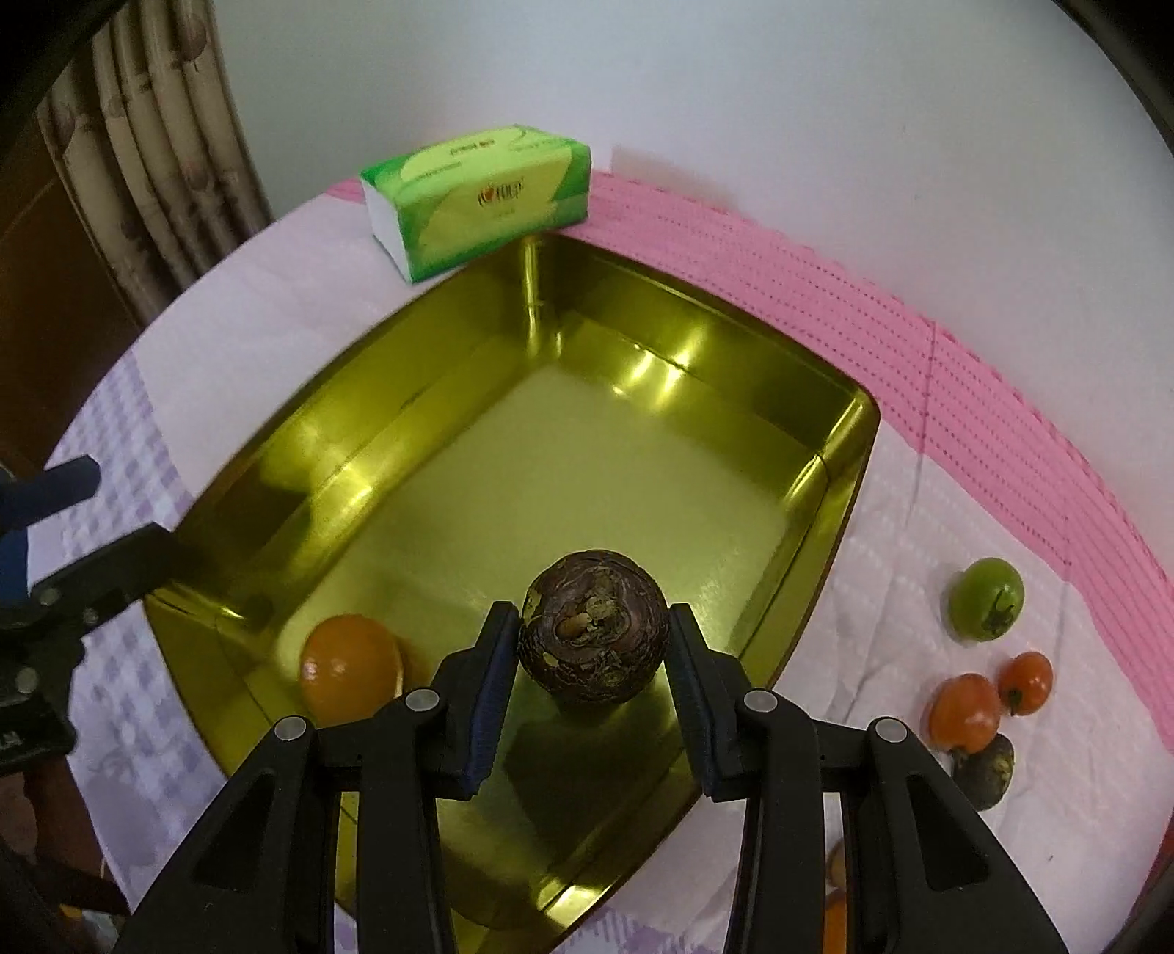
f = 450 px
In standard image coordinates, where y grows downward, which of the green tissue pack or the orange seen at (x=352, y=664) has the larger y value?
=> the orange
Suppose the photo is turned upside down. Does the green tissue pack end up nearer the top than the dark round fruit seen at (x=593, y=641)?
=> no
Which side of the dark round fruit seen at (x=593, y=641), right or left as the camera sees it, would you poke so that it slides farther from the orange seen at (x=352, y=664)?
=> left
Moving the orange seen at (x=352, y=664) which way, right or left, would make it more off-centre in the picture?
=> left
